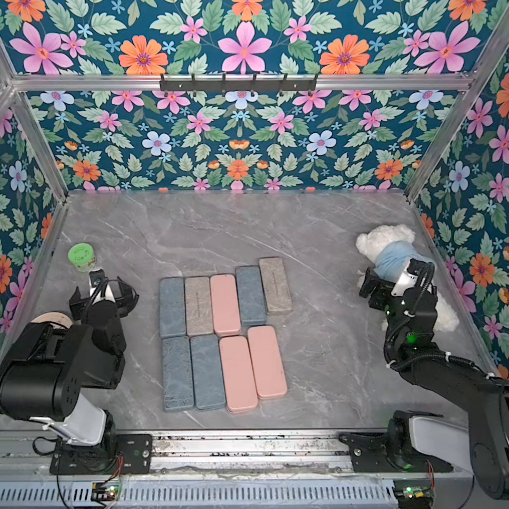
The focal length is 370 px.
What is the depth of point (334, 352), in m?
0.890
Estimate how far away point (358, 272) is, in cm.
102.7
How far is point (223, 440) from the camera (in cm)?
77.4
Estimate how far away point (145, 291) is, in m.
0.995
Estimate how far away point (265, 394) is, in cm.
80.4
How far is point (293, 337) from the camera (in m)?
0.916
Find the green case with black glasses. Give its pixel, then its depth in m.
(276, 291), 0.959 m
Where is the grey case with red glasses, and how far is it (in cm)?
(172, 307), 92.9 cm
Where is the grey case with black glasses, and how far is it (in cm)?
(198, 289), 96.0 cm
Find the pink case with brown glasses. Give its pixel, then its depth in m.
(224, 294), 0.953 m
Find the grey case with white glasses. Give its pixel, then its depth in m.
(178, 393), 0.802 m
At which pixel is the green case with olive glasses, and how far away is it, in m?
(250, 294), 0.948 m
